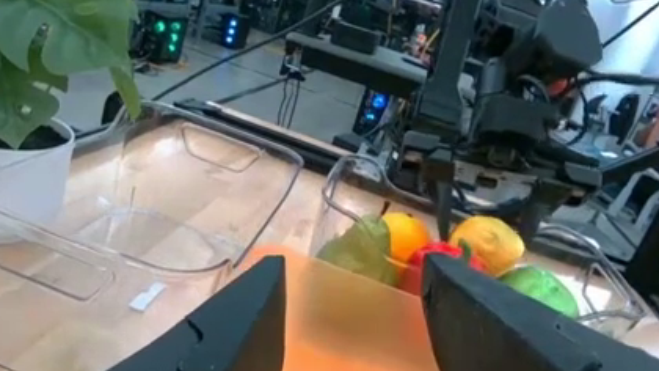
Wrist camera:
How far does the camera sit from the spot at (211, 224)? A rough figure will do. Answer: approx. 52 centimeters
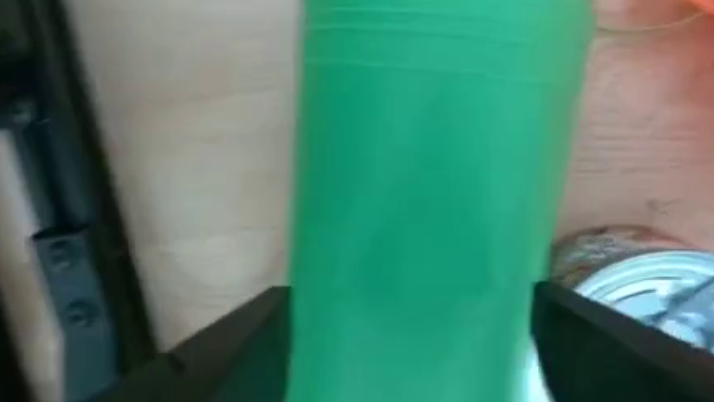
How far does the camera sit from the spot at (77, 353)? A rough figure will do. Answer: approx. 18 centimeters
